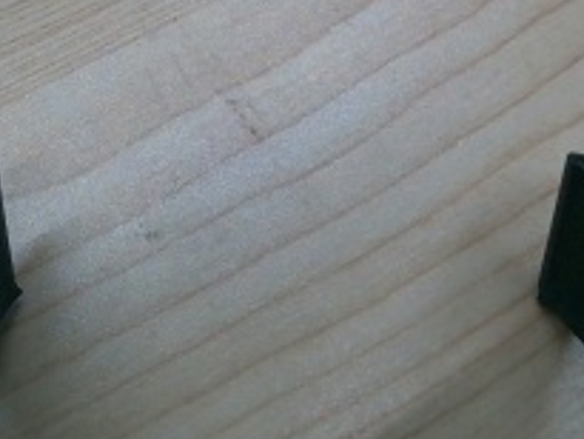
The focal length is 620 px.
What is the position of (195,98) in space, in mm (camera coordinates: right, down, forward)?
(-18, -22, 111)

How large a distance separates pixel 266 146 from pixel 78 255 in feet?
0.122

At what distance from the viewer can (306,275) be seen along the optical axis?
0.333 ft

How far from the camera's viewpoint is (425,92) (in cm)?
11.7

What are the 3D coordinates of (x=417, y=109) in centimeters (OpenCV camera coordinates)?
(2.3, -2.0, 11.5)

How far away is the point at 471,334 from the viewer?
101mm

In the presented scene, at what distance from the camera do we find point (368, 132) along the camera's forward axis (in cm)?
11.2

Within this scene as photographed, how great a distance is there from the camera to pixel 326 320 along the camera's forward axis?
9.9 cm

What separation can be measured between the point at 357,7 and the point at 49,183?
0.068m

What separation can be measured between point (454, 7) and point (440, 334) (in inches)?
2.60

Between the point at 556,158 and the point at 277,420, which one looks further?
the point at 556,158

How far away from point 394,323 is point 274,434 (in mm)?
26

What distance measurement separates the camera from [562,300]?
0.099 metres

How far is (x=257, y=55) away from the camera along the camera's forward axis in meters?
0.116

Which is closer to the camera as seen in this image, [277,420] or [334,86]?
[277,420]

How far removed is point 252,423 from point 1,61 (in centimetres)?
7.8

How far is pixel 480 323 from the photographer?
0.102 metres

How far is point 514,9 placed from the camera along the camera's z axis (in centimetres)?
12.7

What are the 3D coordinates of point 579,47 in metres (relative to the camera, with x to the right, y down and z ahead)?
(0.056, -0.034, 0.125)

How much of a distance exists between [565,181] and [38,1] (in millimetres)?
98
